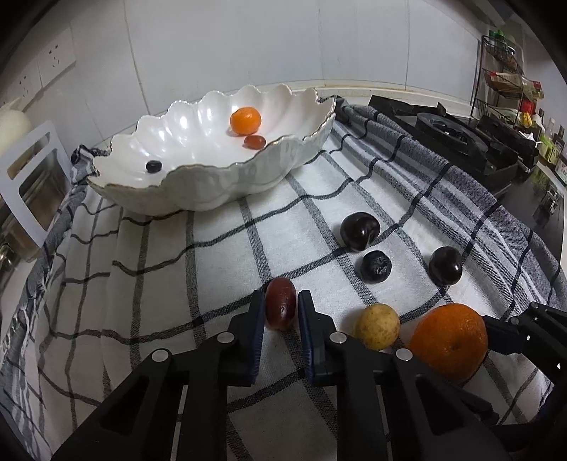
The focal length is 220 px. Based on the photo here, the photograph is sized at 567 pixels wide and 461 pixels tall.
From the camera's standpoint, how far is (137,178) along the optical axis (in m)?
0.215

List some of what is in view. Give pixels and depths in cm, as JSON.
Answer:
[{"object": "checked cloth", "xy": [158, 284], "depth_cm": 14.4}, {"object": "dark red oval fruit", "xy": [280, 309], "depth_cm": 11.4}, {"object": "white scalloped bowl", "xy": [198, 171], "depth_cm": 11.4}, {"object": "small red fruit", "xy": [255, 142], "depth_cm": 24.0}, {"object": "dark berry", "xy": [153, 165], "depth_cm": 23.1}]

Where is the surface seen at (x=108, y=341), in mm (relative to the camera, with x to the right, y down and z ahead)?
(-121, 70, 105)

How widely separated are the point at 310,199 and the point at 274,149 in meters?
0.070

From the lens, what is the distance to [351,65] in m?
0.328

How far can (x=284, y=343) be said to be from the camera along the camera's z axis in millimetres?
115

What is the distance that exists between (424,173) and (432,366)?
18.4 cm

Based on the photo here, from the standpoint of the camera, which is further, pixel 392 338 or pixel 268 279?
pixel 268 279

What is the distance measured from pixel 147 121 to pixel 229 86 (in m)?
0.154

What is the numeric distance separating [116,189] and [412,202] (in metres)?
0.234

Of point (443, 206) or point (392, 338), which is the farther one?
point (443, 206)

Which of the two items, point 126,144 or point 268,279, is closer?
point 268,279

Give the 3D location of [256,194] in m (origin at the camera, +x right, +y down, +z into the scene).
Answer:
(-0.023, -0.043, 0.200)

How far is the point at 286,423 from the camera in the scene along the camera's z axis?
84 mm

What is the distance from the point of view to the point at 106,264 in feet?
0.525

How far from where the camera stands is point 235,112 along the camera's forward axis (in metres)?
0.260

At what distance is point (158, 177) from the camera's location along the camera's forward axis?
23.1cm

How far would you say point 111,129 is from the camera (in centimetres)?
26.5
